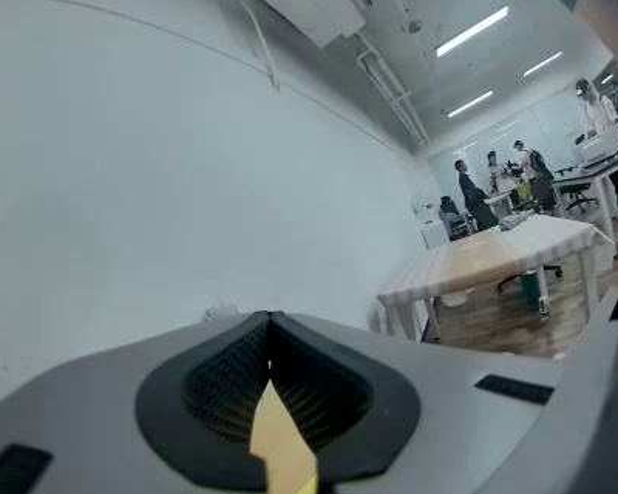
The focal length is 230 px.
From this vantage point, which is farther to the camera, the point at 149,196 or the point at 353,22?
the point at 353,22

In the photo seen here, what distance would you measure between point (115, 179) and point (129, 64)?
472 millimetres

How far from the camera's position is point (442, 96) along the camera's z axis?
185.59 inches

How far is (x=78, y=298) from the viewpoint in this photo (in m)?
0.350

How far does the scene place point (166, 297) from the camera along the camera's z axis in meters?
0.510

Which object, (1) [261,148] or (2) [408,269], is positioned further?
(2) [408,269]

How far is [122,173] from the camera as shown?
0.464 meters

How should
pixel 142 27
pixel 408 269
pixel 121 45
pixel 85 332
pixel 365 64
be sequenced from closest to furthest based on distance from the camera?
pixel 85 332
pixel 121 45
pixel 142 27
pixel 408 269
pixel 365 64

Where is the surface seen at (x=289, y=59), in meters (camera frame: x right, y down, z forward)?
(-0.112, -1.564, 1.557)

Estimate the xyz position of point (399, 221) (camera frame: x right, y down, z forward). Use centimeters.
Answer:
(93.9, -24.1, 239.0)

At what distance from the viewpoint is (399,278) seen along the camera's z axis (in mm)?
1416

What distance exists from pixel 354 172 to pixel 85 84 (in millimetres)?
1732

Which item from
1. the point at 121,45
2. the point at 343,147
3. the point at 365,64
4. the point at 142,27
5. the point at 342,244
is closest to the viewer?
the point at 121,45

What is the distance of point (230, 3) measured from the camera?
3.629ft

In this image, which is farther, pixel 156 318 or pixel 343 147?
pixel 343 147

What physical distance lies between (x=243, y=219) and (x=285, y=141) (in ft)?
1.917

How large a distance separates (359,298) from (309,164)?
0.774 meters

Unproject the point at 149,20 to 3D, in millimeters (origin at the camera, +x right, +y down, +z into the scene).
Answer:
(-664, -952, 549)

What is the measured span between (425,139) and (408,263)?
5.290 m

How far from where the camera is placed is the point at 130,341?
42.1 centimetres

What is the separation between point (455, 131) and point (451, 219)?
288.1 cm

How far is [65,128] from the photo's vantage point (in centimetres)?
34.0

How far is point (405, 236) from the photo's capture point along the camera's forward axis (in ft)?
7.861
